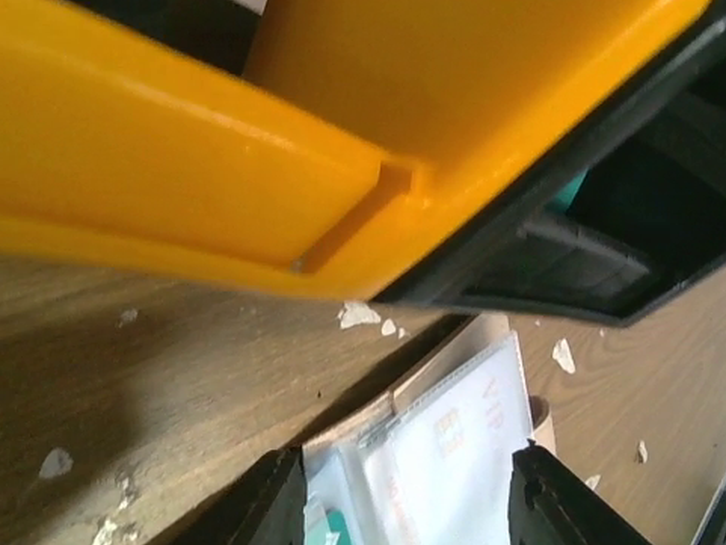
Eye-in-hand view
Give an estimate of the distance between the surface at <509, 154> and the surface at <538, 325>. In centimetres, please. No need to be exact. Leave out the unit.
15
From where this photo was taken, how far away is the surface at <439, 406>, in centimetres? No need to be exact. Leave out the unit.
15
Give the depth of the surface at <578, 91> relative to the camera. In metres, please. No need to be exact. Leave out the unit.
0.06
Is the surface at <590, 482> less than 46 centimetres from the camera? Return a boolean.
true
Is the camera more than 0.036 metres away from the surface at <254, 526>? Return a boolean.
true
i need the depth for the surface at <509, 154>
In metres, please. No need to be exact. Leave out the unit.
0.07
